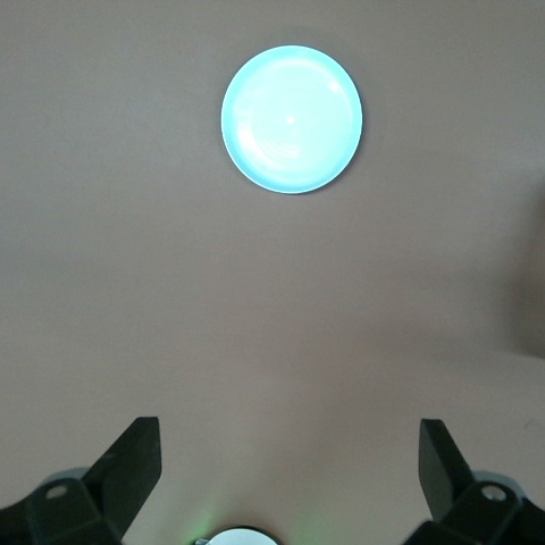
the light blue plate width ... 18.4 cm
the light blue plate camera range ... 58.1 cm
